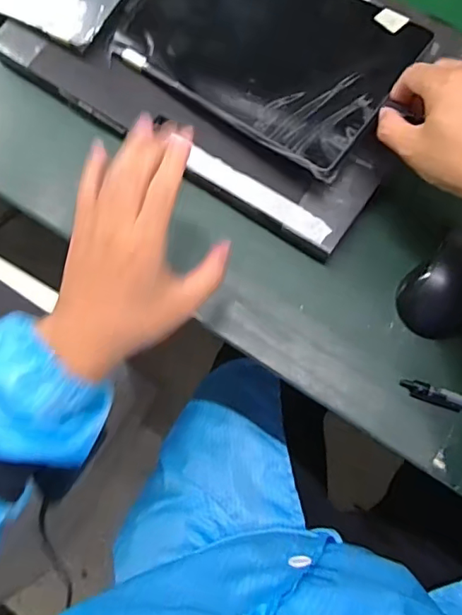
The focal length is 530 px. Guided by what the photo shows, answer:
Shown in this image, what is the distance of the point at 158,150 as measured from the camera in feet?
1.243

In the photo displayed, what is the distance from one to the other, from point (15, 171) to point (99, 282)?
221 mm

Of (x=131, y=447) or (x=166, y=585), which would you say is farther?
(x=131, y=447)

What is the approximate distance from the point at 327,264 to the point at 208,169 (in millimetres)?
138

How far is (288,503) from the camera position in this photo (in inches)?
22.88

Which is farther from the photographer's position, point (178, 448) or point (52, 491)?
point (178, 448)

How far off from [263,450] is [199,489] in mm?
85

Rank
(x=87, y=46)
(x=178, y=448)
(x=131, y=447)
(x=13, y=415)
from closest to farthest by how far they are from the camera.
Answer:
(x=13, y=415) < (x=87, y=46) < (x=178, y=448) < (x=131, y=447)

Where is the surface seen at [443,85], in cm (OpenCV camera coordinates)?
(15.0, -15.7, 37.4)

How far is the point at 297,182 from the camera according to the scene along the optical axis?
1.547 feet

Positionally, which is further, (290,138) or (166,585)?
(290,138)

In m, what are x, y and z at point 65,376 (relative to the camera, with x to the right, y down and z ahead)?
(-0.110, 0.046, 0.357)

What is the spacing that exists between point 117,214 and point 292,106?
193 mm

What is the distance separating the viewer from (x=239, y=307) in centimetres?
48.2

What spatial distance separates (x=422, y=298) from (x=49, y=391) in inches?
12.25

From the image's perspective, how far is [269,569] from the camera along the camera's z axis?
432 mm

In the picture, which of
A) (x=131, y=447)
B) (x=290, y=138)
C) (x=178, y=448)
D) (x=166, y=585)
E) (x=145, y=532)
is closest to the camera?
(x=166, y=585)

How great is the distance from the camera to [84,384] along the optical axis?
1.206 feet

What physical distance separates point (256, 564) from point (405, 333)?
230 mm

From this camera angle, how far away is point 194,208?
0.491 meters

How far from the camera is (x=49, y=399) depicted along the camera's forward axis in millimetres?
352

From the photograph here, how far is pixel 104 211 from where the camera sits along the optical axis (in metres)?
0.373

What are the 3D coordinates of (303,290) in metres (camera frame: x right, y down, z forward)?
(0.065, -0.016, 0.480)
